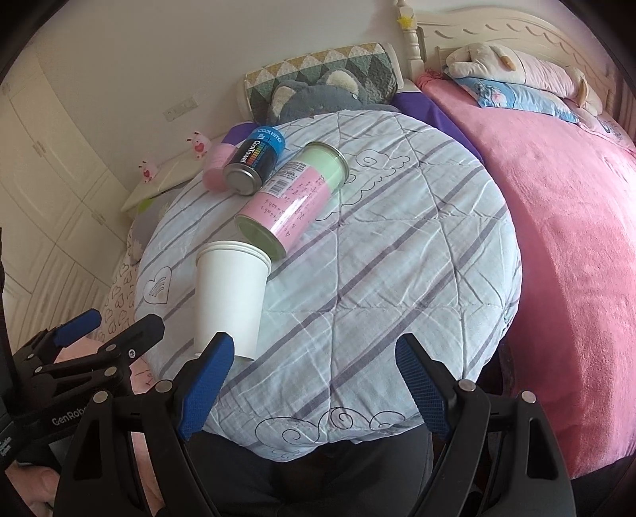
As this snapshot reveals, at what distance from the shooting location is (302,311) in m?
0.215

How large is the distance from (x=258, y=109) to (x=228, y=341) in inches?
44.73

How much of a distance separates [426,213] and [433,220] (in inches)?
0.47

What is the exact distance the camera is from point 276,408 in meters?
0.175

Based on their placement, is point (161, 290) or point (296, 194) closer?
point (296, 194)

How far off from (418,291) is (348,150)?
0.250 m

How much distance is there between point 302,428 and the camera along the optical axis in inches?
6.54

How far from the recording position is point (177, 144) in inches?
50.24

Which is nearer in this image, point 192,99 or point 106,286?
point 192,99

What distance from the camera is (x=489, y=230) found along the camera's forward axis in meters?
0.200

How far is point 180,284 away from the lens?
28.2 cm

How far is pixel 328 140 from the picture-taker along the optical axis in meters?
0.370

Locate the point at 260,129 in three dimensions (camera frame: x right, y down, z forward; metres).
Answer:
(-0.084, -0.230, 0.339)

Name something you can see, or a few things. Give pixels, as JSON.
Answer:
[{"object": "pink bed", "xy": [576, 239]}]

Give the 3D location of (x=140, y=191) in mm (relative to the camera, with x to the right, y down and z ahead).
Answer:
(-1167, -544, 1284)

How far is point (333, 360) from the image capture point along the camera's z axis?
0.601ft

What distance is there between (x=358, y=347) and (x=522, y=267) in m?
0.461

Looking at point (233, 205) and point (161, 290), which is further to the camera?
point (233, 205)
